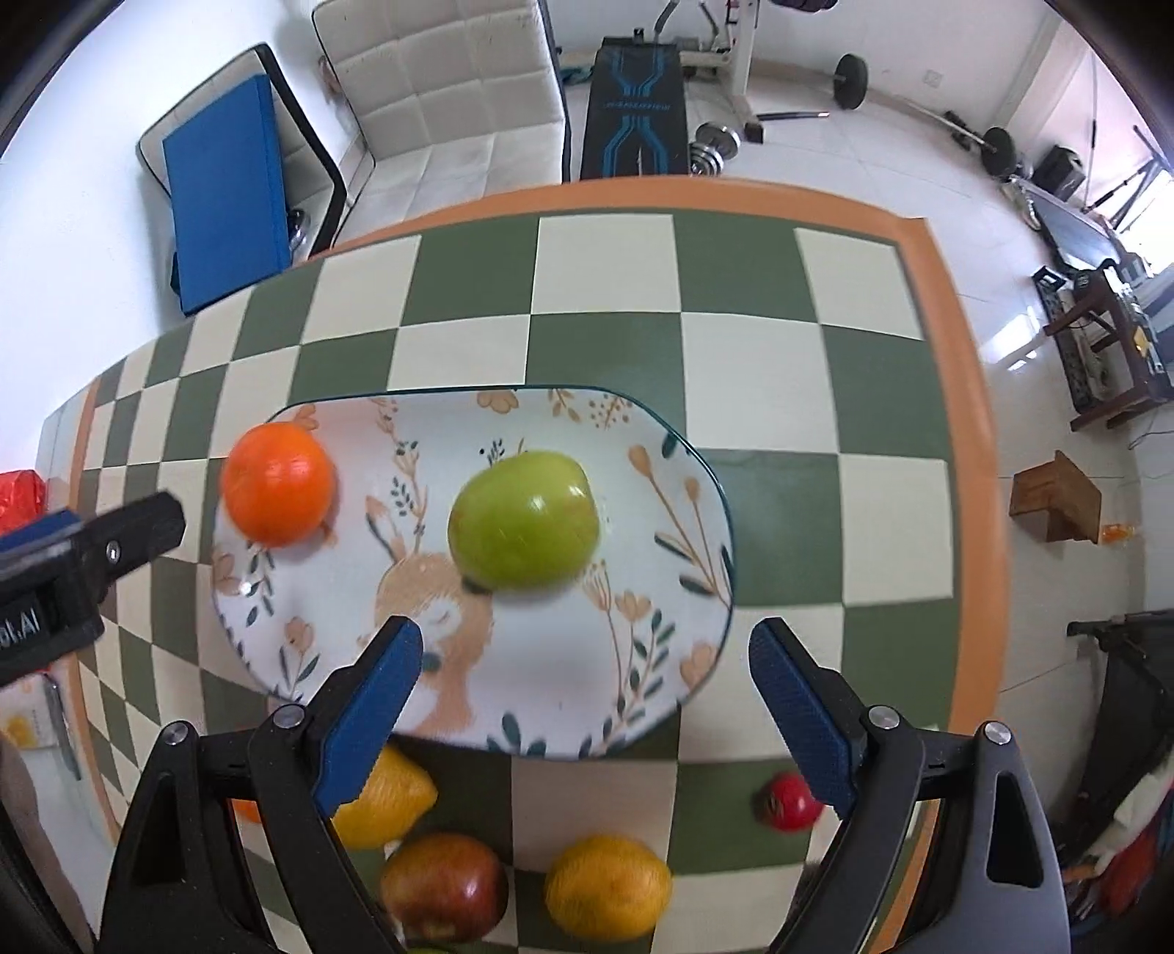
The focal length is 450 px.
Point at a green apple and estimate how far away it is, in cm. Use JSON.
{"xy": [523, 525], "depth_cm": 15.9}
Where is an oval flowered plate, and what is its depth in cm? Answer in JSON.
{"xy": [572, 671], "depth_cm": 19.0}
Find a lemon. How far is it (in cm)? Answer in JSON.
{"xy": [596, 872], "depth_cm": 14.5}
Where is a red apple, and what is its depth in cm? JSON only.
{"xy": [442, 866], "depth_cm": 15.0}
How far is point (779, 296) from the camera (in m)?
0.219
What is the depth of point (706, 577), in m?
0.179
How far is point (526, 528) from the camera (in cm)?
15.9
